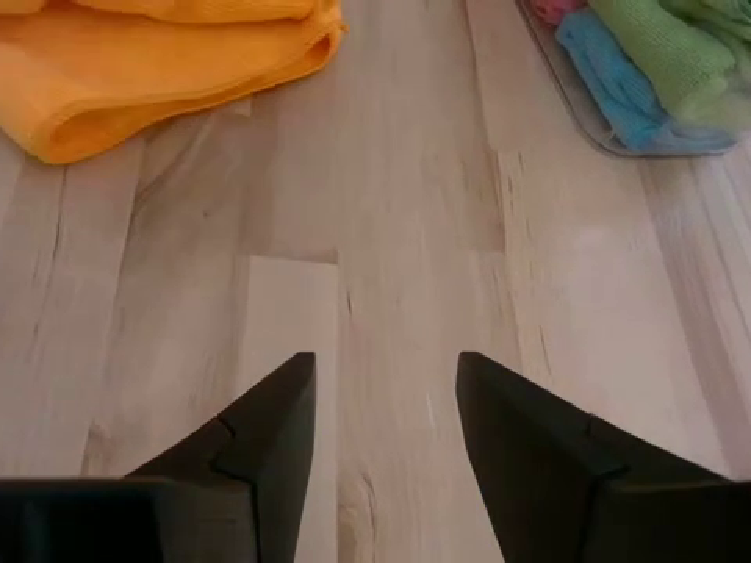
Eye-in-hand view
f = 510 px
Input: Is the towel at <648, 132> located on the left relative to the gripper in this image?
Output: no
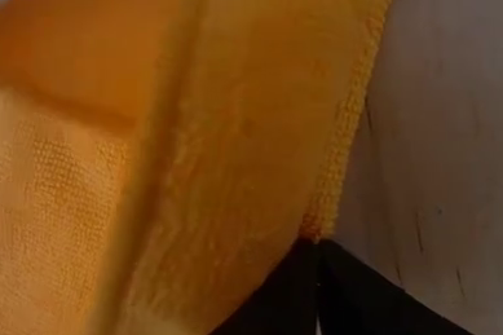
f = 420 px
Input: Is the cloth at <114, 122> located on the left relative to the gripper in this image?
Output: yes
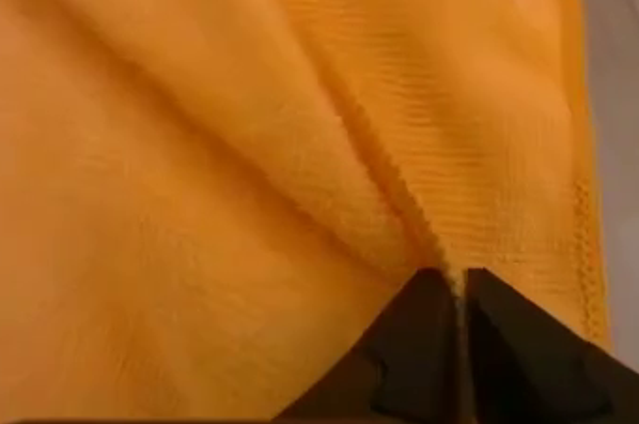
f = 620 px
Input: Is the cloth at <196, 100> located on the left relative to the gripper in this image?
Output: yes
